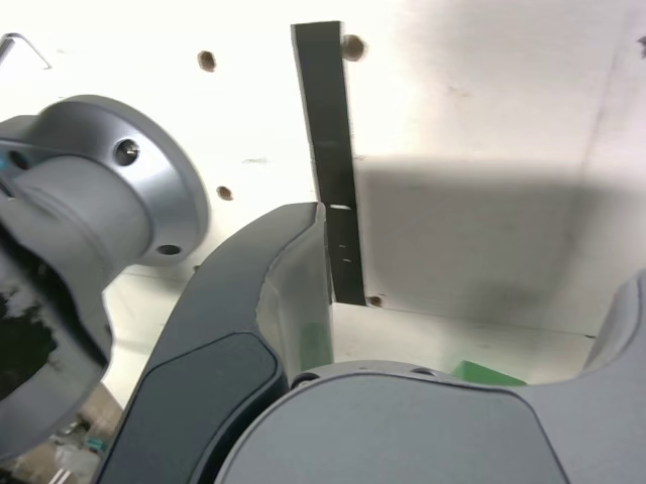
gripper opening for the black strip at [332, 151] (centimetres): 1.9
distance from camera to the black strip at [332, 151] (centimetres): 17.8
